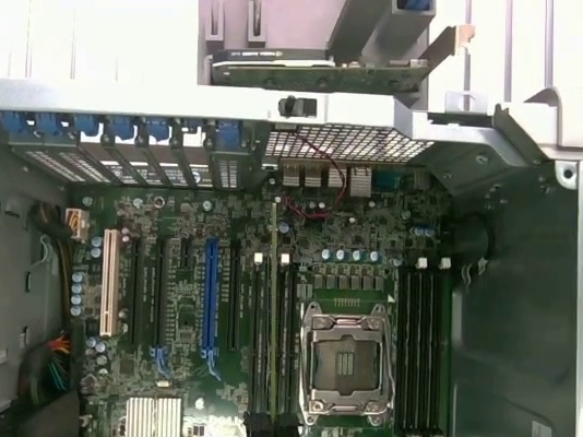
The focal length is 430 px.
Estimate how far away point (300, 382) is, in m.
0.360
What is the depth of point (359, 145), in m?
0.297
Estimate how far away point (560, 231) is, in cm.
23.9
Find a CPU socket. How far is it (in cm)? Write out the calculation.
Pixel: (345, 376)
Endpoints: (346, 315), (346, 414)
Apparent size = 414 − 315 = 99 px
True size ≈ 8.3 cm
Distance from the camera = focal length × true size ÷ apparent size = 430 × 8.3 ÷ 99 = 36.1 cm
